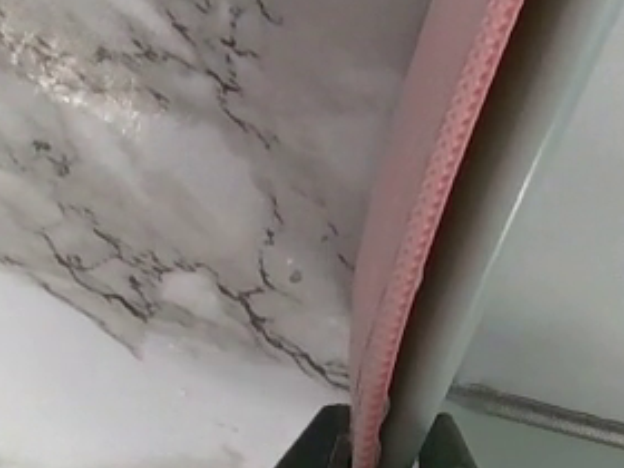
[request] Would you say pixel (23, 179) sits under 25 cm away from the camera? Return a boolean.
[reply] True
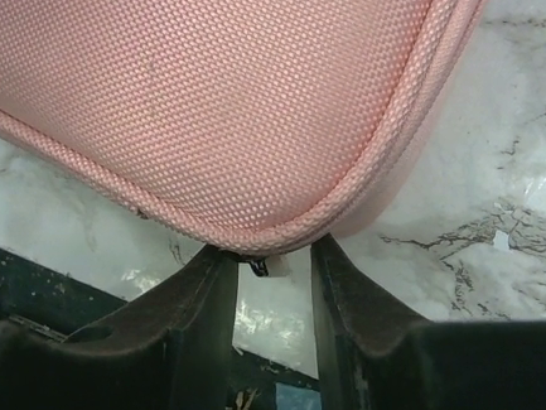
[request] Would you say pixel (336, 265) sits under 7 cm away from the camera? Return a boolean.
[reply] False
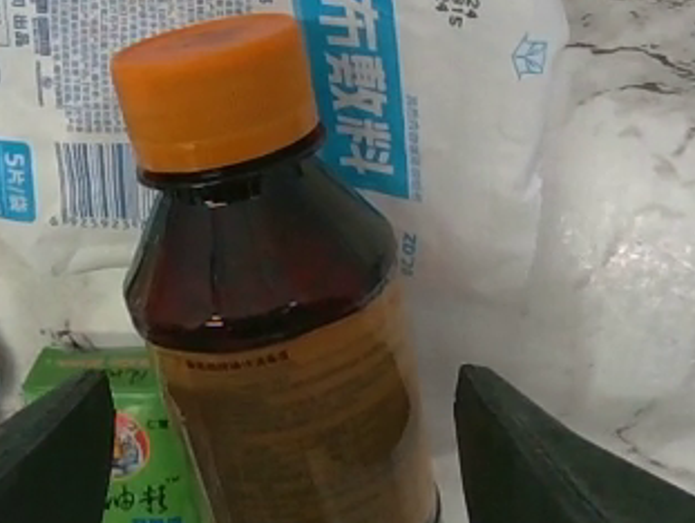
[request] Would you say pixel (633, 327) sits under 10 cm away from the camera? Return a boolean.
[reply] False
